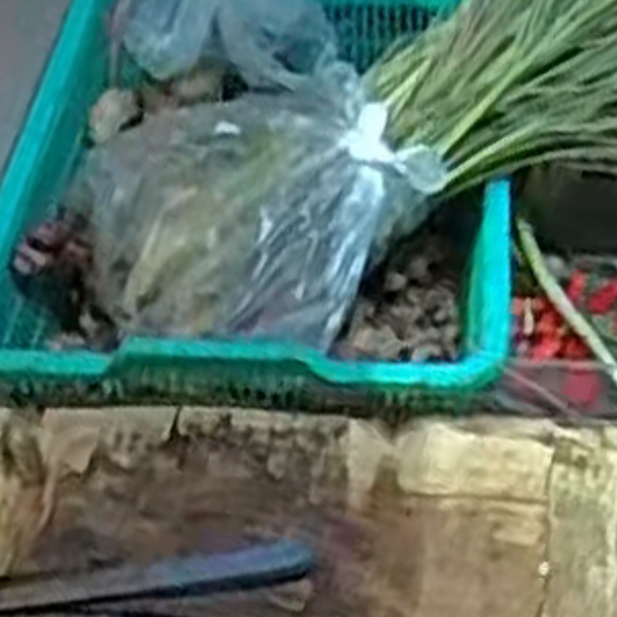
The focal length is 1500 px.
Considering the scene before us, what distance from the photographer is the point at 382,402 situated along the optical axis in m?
0.817

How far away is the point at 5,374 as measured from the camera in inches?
32.69

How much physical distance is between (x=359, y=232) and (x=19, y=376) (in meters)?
0.200

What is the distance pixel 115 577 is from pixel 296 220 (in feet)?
0.725

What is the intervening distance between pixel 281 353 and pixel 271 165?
12.0cm

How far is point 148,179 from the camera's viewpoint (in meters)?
0.862

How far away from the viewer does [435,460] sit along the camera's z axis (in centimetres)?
78.8

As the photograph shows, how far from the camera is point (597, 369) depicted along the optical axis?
0.861 metres

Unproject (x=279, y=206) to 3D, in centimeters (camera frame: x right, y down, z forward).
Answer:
(-1.6, -5.7, 84.1)

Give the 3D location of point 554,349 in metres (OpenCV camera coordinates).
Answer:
(0.151, 0.025, 0.913)

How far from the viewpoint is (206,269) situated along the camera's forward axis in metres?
0.845

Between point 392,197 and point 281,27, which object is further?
point 281,27

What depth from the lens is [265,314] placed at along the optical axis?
2.690 feet

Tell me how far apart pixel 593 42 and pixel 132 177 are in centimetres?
28.1

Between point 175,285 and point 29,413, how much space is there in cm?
10.6

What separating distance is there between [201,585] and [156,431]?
101 millimetres

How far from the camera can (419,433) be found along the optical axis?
2.617 feet

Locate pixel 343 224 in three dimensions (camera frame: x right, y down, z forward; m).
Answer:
(0.020, -0.047, 0.839)

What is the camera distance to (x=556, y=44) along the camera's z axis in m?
0.878
